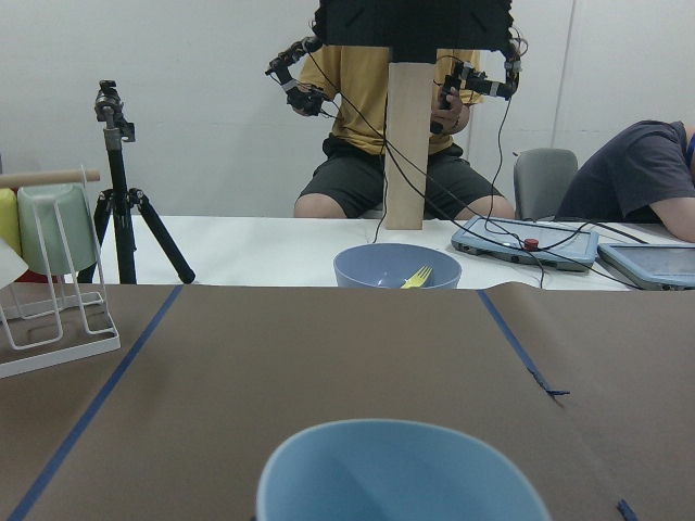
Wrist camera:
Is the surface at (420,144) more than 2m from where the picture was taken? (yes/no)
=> No.
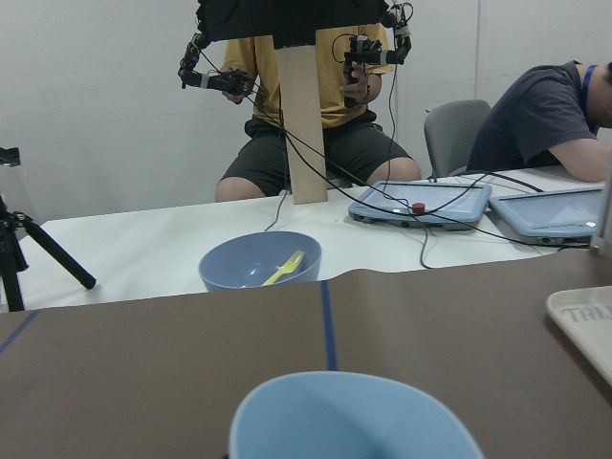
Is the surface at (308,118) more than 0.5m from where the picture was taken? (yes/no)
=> Yes.
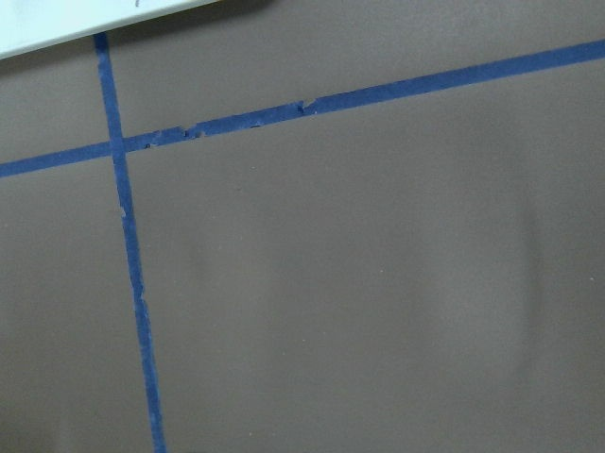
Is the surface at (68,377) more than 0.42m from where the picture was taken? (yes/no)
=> No.
